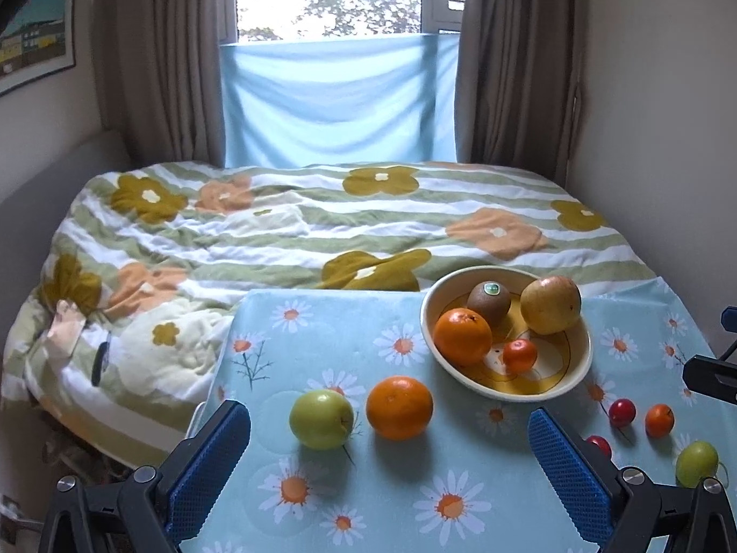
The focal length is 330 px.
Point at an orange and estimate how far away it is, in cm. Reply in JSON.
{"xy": [400, 404], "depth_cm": 26.1}
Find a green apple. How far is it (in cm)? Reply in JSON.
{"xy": [322, 416], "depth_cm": 25.0}
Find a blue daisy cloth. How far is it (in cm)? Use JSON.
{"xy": [442, 537], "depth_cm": 21.5}
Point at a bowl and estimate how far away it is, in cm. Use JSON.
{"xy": [564, 360], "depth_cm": 33.4}
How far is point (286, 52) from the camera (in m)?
1.09
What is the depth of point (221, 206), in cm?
100.6
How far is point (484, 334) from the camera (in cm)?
30.7
